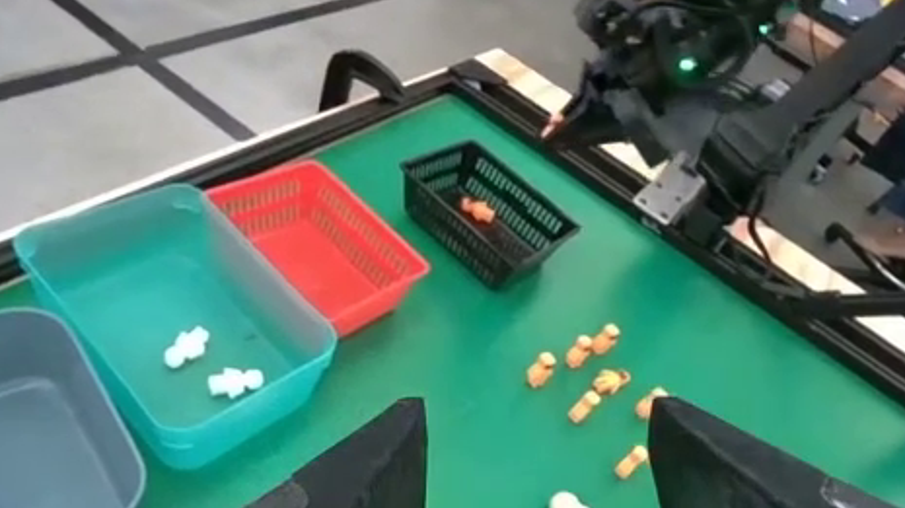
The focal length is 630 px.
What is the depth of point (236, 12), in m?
2.451
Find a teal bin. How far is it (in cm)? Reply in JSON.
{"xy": [144, 267], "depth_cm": 48.0}
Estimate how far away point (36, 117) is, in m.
1.733
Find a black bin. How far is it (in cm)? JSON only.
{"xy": [446, 170], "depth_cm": 65.1}
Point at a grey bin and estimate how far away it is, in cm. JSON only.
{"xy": [0, 452], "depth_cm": 36.7}
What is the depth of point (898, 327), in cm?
79.3
